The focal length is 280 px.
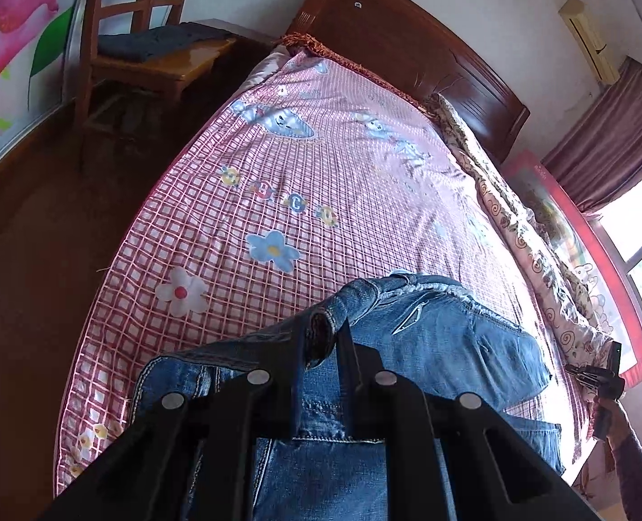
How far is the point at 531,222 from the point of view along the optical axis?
1.160 m

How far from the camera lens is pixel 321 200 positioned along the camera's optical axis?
37.6cm

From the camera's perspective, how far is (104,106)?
2.139ft

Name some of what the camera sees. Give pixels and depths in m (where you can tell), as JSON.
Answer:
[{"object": "pink checked sheet", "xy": [318, 159], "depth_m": 0.445}, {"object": "wooden headboard", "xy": [408, 38], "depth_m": 1.145}, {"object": "brown floor", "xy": [25, 249]}, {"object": "chair", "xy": [138, 24]}]

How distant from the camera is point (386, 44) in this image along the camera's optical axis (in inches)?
46.24

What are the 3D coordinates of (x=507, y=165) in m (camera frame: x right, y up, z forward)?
(1.393, 0.701, 1.638)

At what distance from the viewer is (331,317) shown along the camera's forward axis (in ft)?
0.403

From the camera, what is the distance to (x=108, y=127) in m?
0.647

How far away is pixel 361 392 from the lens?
2.95 inches

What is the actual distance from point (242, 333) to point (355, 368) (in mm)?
144

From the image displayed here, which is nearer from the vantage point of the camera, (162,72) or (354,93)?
(162,72)

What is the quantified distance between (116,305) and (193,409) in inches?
5.74

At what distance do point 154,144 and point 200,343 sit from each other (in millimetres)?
934

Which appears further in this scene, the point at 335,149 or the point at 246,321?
the point at 335,149

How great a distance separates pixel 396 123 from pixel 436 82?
877 mm

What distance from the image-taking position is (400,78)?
131.6cm

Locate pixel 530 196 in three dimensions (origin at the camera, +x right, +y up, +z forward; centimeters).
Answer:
(139.0, 41.8, 141.6)
